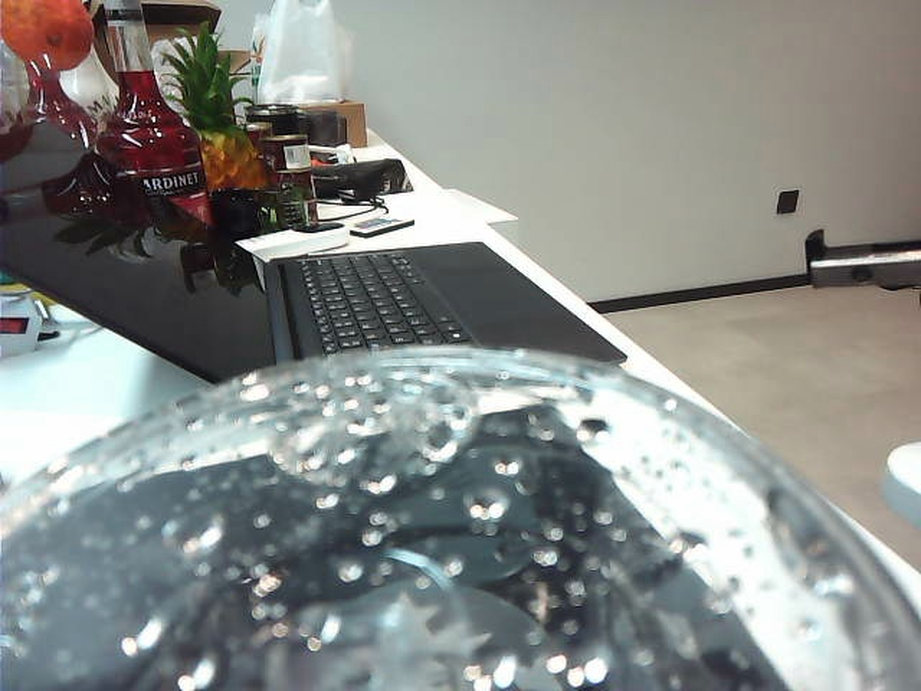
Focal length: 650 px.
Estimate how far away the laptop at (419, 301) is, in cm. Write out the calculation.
Actual size ≈ 23.6 cm
Edge pixels: (268, 301), (558, 302)
Size in pixels = √((558 - 268)² + (302 - 301)²) = 290 px
Distance from the camera = focal length × actual size / size in pixels = 650 × 23.6 / 290 = 52.9 cm
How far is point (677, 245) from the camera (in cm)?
241.9
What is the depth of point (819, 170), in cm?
245.1
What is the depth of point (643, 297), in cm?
245.5
